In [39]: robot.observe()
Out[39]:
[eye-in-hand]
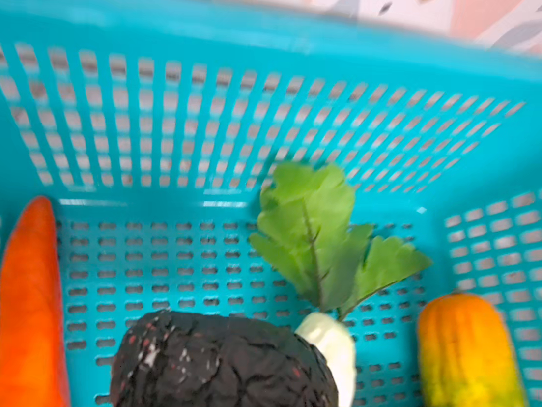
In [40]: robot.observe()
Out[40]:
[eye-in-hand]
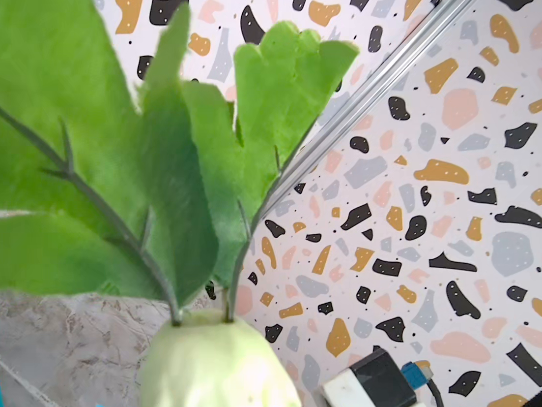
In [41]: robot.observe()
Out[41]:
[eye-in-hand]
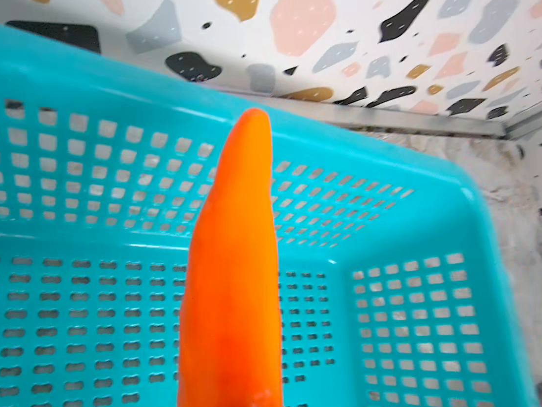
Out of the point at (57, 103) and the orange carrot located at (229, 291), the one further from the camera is the point at (57, 103).
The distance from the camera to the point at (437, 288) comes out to 24 cm.
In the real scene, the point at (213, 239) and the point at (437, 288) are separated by 21 cm, point to point.
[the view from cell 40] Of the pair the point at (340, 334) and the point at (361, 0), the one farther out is the point at (340, 334).
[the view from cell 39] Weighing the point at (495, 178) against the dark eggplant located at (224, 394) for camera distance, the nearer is the dark eggplant located at (224, 394).
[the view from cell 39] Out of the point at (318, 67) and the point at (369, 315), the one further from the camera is the point at (369, 315).
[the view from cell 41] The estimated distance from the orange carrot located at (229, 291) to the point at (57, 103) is 10 cm.
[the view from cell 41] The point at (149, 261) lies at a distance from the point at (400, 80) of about 33 cm.
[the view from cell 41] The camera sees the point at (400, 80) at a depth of 40 cm.
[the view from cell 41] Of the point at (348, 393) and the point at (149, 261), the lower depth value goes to the point at (149, 261).
